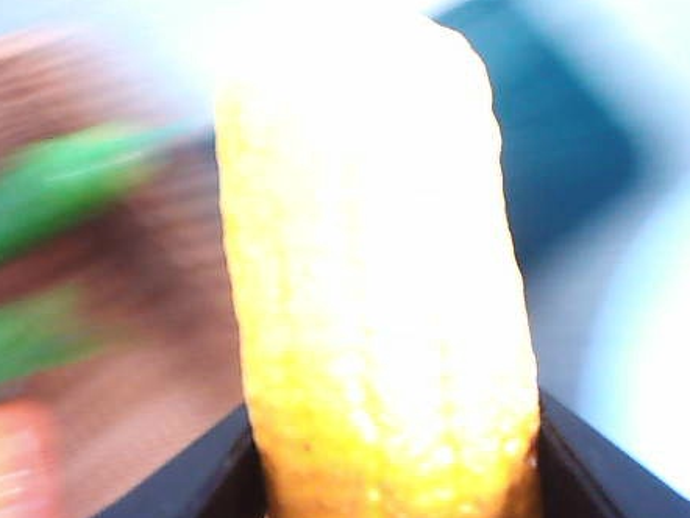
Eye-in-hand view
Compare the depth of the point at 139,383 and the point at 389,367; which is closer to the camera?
the point at 389,367
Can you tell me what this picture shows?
A brightly lit, overexposed yellow ear of corn fills the middle of the view, with dark gripper parts at the bottom and a blurred background with brown, green and pale blue patches.
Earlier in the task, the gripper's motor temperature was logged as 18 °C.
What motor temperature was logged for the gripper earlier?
18 °C
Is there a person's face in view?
No
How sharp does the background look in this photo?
Very blurry
